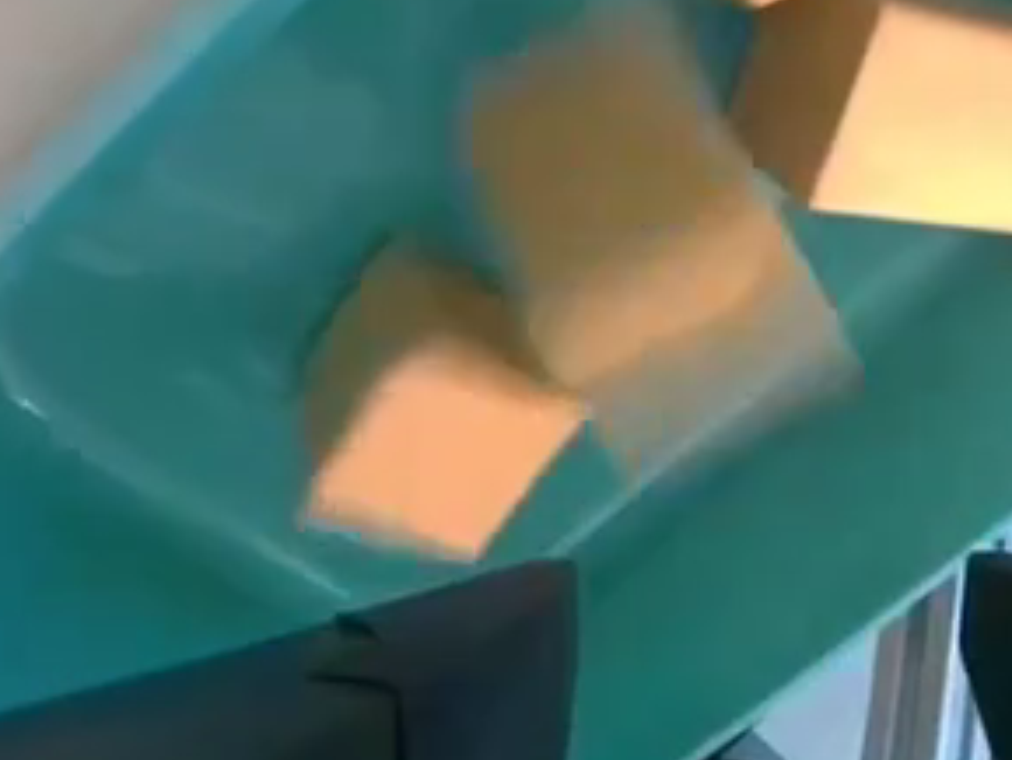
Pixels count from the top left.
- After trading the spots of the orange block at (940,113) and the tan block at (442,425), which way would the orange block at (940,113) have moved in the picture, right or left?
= left
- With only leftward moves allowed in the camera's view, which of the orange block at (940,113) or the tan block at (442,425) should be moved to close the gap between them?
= the orange block
